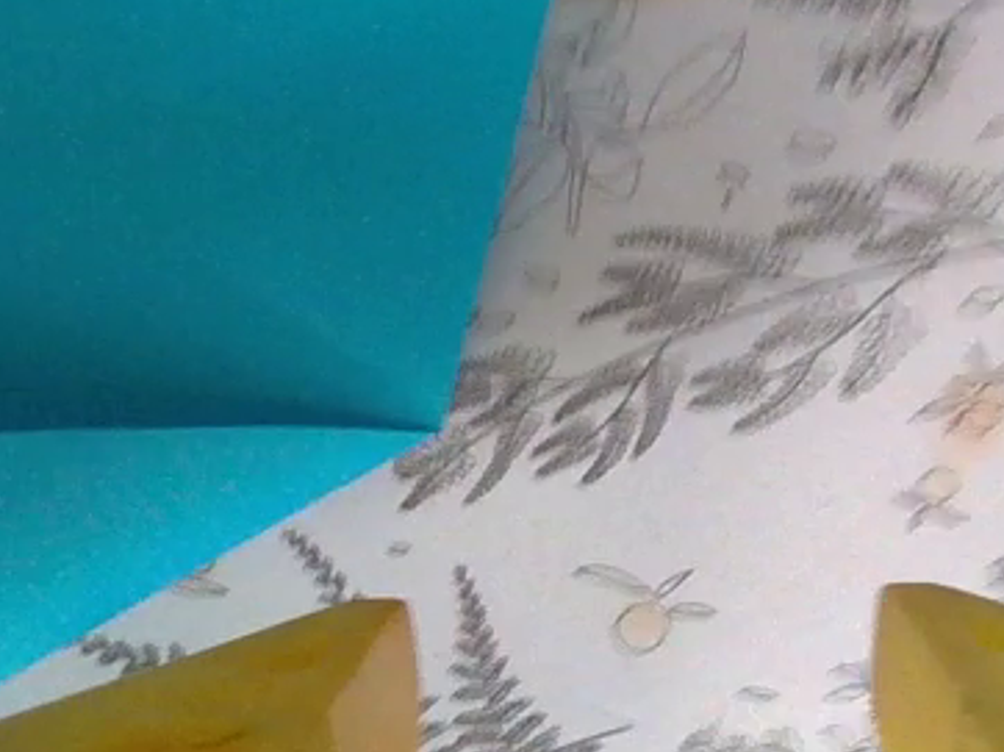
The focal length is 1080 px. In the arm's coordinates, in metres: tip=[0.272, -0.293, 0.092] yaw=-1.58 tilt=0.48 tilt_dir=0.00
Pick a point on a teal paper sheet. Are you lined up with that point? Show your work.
Teal paper sheet: pixel (117, 56)
Going straight down, the gripper lands at: (644, 475)
Gap right in the picture ≈ -0.070 m
Gap up in the picture ≈ 0.061 m
Picture right, in the arm's axes = (cos(yaw), sin(yaw)) = (cos(-1.58), sin(-1.58)) = (-0.009, -1.000)
Picture up, in the arm's axes = (-sin(yaw), cos(yaw)) = (1.000, -0.009)
Move = gap right × picture right + gap up × picture up = -0.070 × (-0.009, -1.000) + 0.061 × (1.000, -0.009) = (0.062, 0.069) m
New position = tip + move = (0.272, -0.293) + (0.062, 0.069) = (0.334, -0.224) m
Length of the move = √(0.062² + 0.069²) = 0.093 m
Lined up (within 0.02 m)? 0.093 ≥ 0.02, so no
